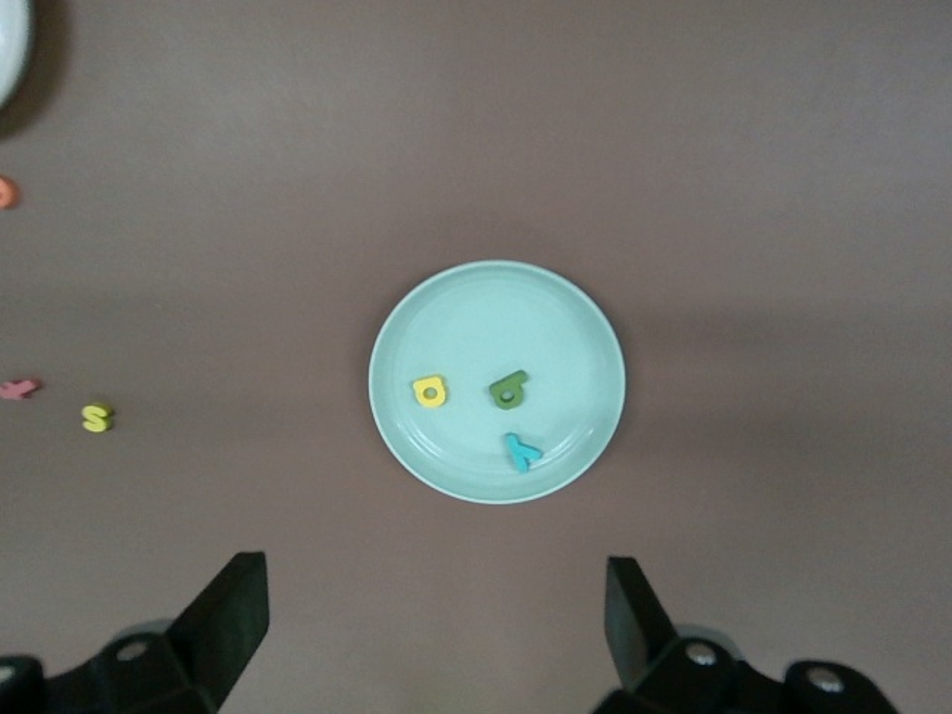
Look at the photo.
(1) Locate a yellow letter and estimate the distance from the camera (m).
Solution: (429,391), 0.470 m
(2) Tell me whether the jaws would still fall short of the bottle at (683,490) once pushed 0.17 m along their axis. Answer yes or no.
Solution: not in the image
